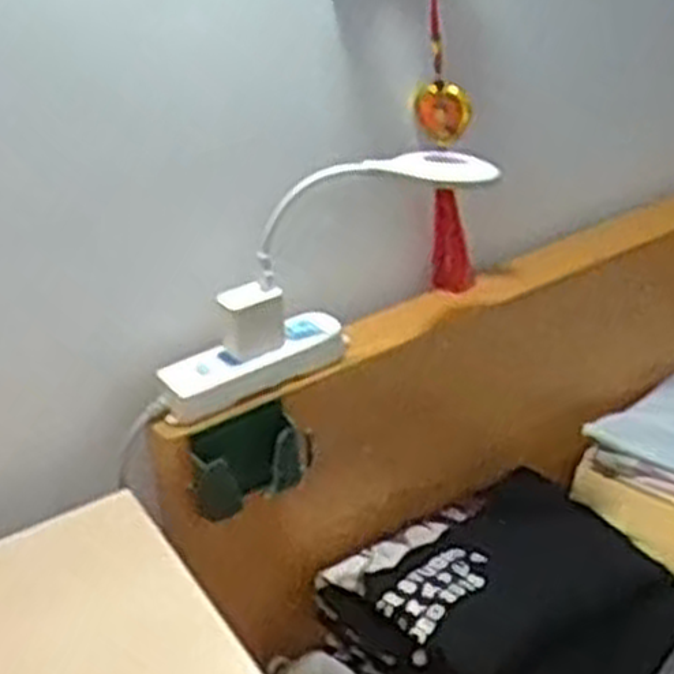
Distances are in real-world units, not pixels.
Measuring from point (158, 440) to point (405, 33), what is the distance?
17.27 inches

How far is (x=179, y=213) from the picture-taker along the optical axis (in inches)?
36.89

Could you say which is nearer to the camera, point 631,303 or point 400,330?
point 400,330

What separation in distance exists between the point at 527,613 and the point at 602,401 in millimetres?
381

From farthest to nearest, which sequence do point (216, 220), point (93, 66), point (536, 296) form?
point (536, 296) > point (216, 220) > point (93, 66)

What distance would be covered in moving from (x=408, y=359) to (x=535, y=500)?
190mm

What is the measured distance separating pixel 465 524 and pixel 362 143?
37.4 cm

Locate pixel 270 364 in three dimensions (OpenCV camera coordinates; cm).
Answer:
(-5.8, 2.4, 94.5)

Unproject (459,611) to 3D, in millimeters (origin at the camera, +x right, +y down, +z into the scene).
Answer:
(102, 230, 928)

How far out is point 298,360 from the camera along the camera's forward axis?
0.963 meters

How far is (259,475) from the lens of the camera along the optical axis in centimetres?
94.5

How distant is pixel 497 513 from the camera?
3.499 feet

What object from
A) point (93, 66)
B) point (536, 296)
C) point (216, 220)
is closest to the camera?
point (93, 66)

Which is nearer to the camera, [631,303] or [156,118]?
[156,118]

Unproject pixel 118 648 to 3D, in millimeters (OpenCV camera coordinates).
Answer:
(-155, 219, 767)

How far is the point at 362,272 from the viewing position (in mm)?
1130

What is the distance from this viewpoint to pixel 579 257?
113.8 centimetres

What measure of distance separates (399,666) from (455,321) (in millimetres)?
338

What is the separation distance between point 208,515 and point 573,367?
1.570 ft

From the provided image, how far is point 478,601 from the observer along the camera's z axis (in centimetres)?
93.8

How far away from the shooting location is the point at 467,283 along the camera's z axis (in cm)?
113.6

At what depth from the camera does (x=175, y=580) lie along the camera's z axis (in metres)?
0.815
